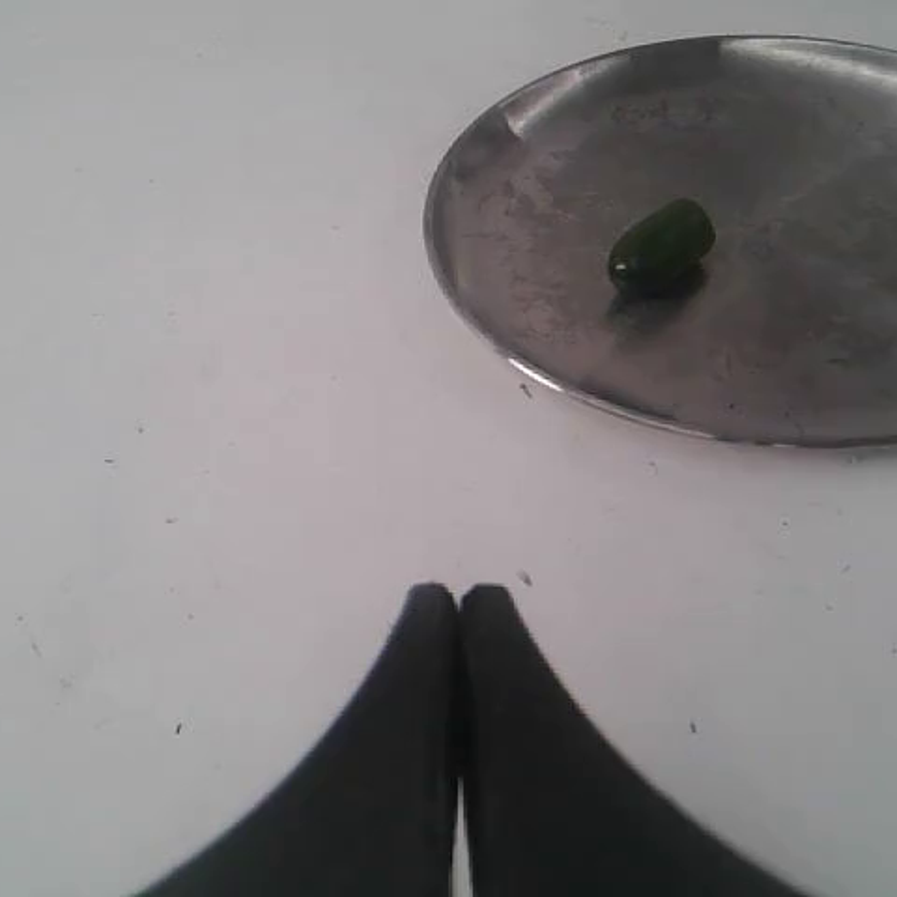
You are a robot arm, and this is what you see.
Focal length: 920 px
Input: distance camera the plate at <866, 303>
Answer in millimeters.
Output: about 317 millimeters
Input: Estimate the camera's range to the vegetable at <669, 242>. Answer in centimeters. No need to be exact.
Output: about 32 centimeters
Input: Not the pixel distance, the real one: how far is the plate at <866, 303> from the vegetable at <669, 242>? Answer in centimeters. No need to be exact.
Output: about 7 centimeters
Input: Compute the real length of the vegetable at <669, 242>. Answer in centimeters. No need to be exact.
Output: about 4 centimeters
